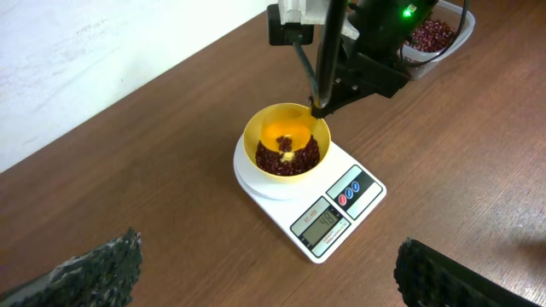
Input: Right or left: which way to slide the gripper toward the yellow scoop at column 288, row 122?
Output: right
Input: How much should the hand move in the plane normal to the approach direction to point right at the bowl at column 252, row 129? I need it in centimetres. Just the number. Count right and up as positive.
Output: -3.0, -7.2
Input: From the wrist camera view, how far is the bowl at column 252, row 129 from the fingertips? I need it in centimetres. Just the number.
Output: 31.4
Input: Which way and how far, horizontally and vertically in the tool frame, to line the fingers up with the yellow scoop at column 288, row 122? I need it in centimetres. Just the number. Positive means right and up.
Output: 2.0, -5.2
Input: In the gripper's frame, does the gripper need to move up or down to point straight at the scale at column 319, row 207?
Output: down
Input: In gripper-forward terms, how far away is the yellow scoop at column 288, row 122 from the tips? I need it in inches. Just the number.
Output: 10.9
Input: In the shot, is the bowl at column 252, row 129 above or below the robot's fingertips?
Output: above
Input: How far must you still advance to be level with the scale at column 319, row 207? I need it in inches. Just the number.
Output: 9.7
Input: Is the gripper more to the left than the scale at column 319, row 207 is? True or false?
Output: true
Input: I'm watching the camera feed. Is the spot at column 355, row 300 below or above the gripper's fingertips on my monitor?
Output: below
